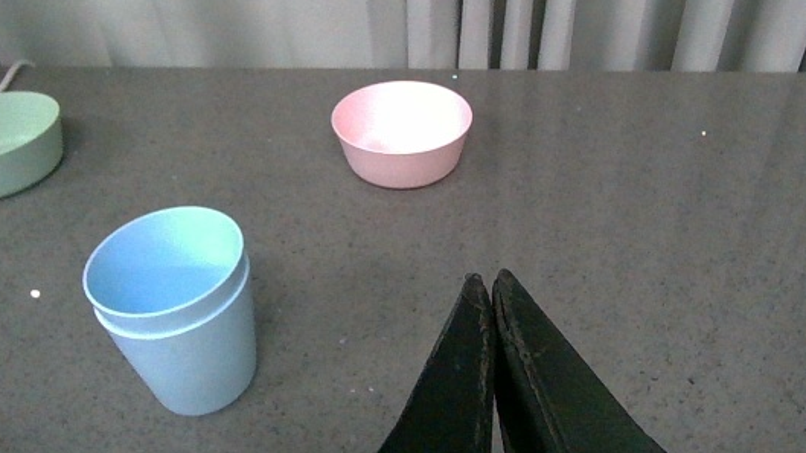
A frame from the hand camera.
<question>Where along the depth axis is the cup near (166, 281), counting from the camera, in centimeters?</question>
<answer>34.1</answer>
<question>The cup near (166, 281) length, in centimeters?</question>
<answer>11.1</answer>
